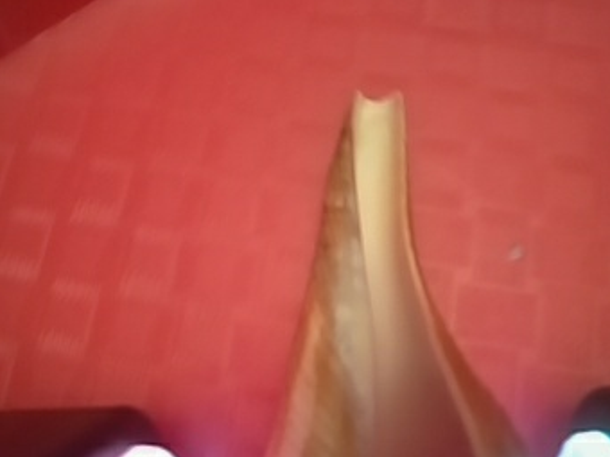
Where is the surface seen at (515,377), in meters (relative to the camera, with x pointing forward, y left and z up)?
(0.069, -0.025, -0.018)

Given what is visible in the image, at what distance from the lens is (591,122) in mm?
81

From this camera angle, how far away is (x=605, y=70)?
0.082 meters

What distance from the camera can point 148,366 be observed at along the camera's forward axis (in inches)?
3.01

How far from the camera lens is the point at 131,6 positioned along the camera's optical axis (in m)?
0.090

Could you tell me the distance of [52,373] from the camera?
77 mm

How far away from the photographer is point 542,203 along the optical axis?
0.078 metres

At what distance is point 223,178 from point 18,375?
37mm

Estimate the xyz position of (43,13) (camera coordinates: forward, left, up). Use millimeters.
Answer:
(89, 39, 32)

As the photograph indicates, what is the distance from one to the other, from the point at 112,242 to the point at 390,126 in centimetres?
4.1

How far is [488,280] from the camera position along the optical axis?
75 mm

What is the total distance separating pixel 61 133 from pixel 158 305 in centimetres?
2.9

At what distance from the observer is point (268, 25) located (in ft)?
0.288

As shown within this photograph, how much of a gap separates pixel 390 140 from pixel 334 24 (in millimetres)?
21

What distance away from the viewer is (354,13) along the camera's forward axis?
0.087m

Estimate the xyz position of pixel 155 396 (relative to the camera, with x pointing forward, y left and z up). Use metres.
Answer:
(0.075, 0.019, -0.021)

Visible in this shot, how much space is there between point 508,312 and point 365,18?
0.154 ft

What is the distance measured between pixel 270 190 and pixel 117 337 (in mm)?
28
